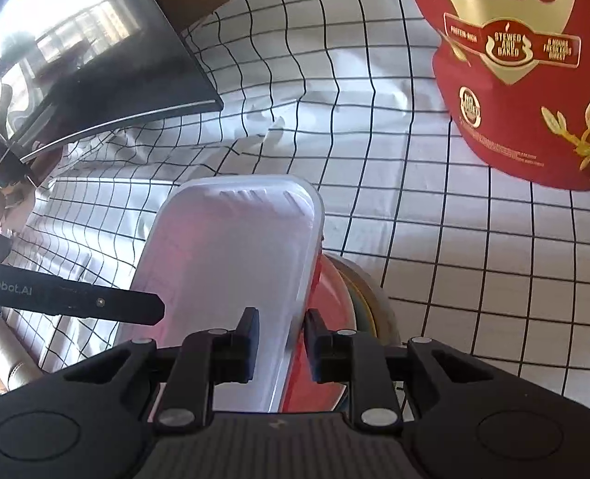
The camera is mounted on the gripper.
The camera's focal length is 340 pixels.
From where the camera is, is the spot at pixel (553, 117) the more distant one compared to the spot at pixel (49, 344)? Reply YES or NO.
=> NO
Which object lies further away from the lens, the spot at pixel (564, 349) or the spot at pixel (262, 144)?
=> That would be the spot at pixel (262, 144).
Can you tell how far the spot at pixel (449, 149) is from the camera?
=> 35.1 centimetres.
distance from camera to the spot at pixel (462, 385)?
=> Looks like 6.3 centimetres.
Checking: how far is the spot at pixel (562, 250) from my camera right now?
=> It's about 25.8 centimetres away.
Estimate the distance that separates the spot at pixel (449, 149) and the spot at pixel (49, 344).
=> ~66.0 centimetres
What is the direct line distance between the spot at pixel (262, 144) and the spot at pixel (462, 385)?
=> I get 41.9 centimetres.
